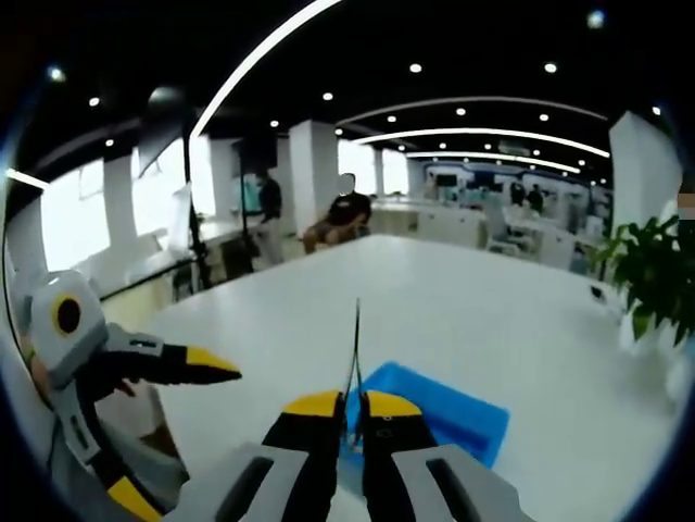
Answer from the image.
Question: Tell me how far it is between pixel (175, 311) and pixel (230, 275). I need it in m. Just the number.
Answer: 2.21

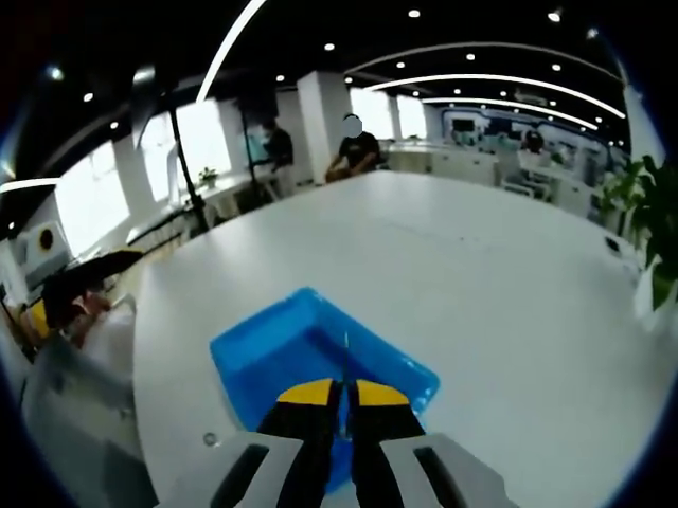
Question: Tell me how far it is between pixel (186, 123) and pixel (341, 272). I need it in m. Just the number.
Answer: 4.41

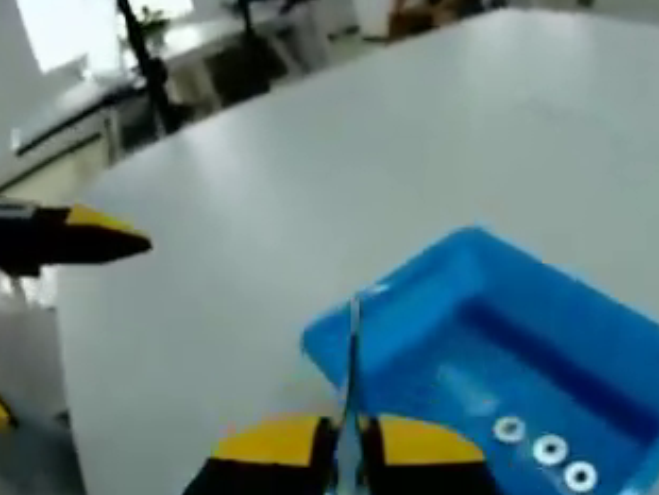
Question: Tell me how far it is between pixel (487, 345) and pixel (536, 360). I need it in m. Just the number.
Answer: 0.03

